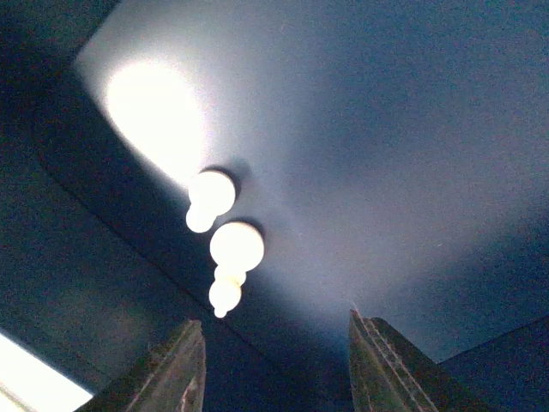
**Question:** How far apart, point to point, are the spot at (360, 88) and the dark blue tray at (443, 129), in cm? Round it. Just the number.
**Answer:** 3

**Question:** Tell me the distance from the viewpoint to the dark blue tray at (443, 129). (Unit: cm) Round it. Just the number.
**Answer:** 12

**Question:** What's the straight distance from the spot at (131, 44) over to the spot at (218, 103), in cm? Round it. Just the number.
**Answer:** 3

